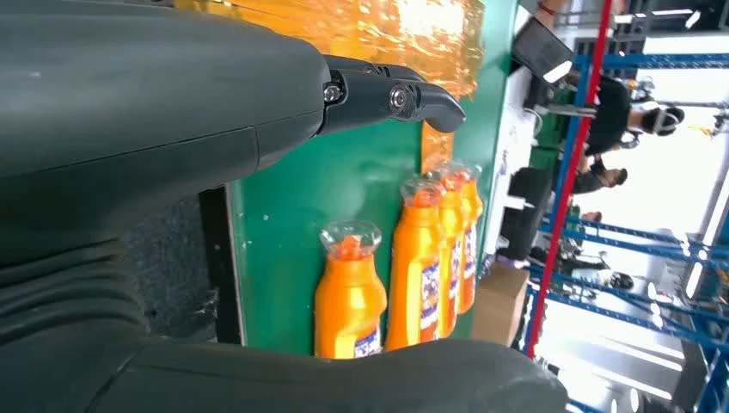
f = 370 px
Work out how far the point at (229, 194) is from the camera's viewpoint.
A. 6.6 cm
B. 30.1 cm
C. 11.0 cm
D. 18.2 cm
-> B
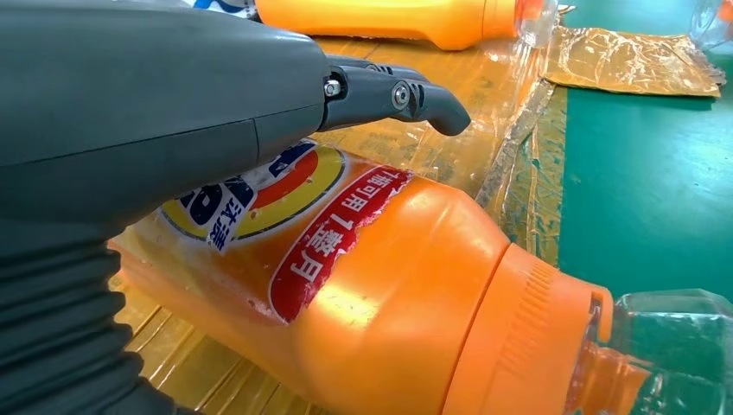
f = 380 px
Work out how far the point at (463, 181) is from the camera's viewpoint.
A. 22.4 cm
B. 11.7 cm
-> A
